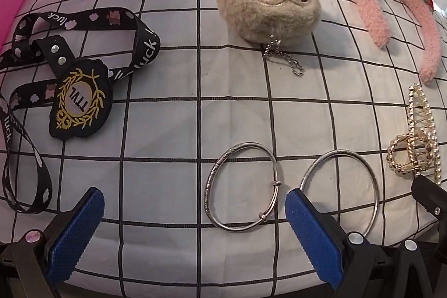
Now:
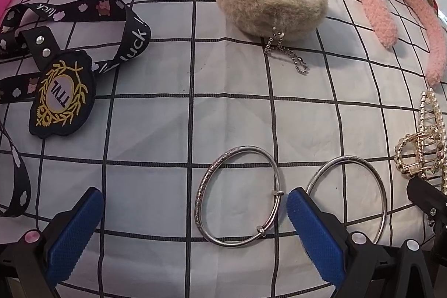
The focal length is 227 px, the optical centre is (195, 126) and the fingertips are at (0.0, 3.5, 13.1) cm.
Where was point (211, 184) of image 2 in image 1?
[217, 176]
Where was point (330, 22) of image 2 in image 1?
[325, 25]
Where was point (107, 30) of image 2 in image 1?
[118, 39]
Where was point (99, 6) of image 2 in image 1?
[109, 16]
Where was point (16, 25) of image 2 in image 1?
[28, 34]
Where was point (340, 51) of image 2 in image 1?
[334, 53]
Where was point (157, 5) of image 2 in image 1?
[164, 14]
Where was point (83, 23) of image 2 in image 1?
[95, 32]
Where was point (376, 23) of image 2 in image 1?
[370, 24]
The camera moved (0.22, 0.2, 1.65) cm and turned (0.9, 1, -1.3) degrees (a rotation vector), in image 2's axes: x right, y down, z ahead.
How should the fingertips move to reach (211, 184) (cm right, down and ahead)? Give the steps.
Same point in image 1: (217, 176)
Lens distortion: small
With the camera's turn undone = (217, 176) rotated by (-0.9, -1, 1.3) degrees = (212, 180)
Parallax in y = 180 − 184 = -4 px, too small to triangulate
Depth ≈ 11.3 cm
Right of the camera = (x − centre x) × depth ÷ focal length = (211 − 195) × 11.3 ÷ 227 = 0.8 cm
Down from the camera = (y − centre y) × depth ÷ focal length = (184 − 126) × 11.3 ÷ 227 = 2.9 cm
Offset = (right, down, depth) − fingertips = (0.8, 2.9, 11.3) − (0.0, 3.5, 13.1) = (0.8, -0.6, -1.8) cm
Would the fingertips close on that exact spot? yes
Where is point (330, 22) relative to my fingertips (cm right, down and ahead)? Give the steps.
Same point in image 1: (325, 25)
Lens distortion: too large to triangulate
Depth ≈ 14.6 cm
Right of the camera ≈ 11.0 cm
Down from the camera ≈ -8.5 cm
Offset = (right, down, depth) − fingertips = (11.0, -8.5, 14.6) − (0.0, 3.5, 13.1) = (11.0, -12.0, 1.5) cm
Would the fingertips close on that exact spot? no
